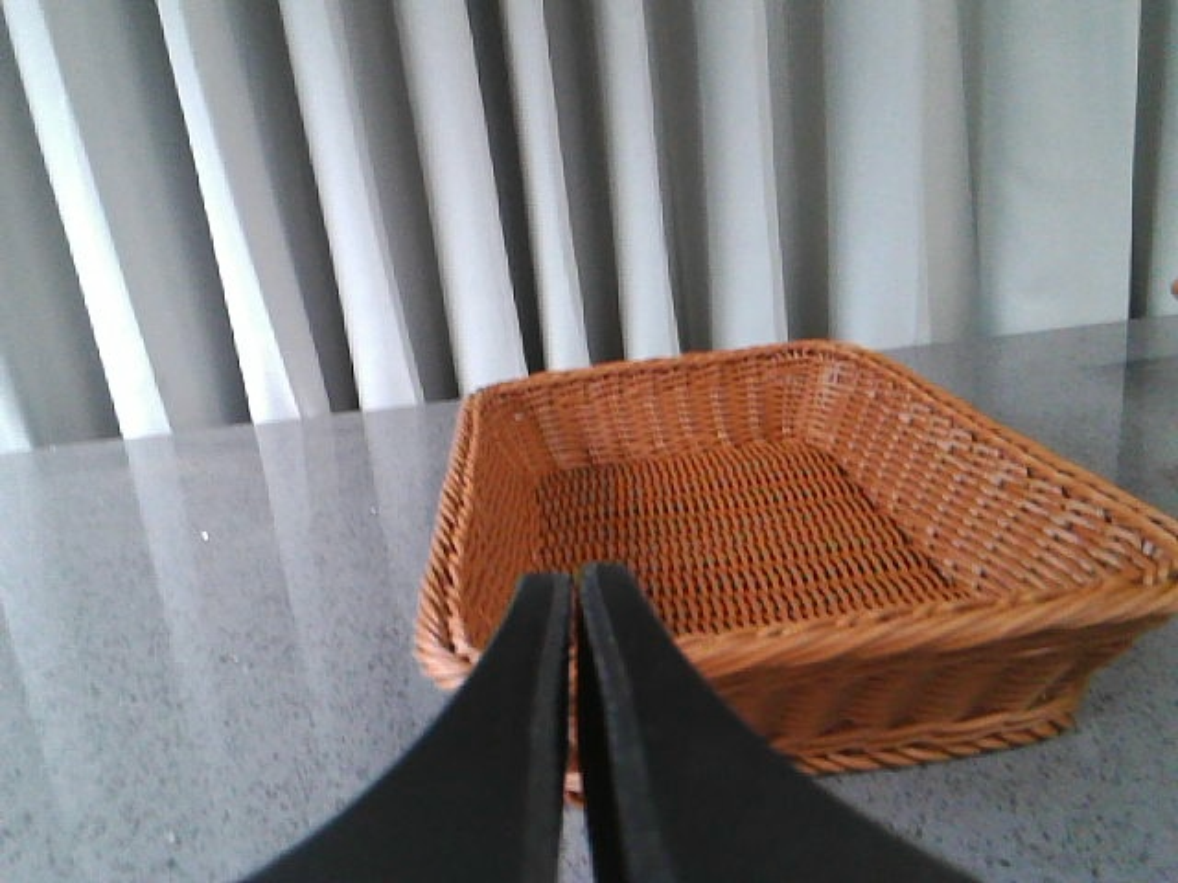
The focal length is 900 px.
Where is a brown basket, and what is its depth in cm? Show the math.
Position in the image: (902, 587)
Endpoints: (449, 469), (1141, 629)
Span in the image = √((1141 - 449)² + (629 - 469)²) = 710 px
True span ≈ 26.6 cm
Distance = focal length · true span / span in the image = 900 · 26.6 / 710 = 33.7 cm
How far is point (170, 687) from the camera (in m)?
0.379
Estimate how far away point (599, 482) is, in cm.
51.5
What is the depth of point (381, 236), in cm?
73.0
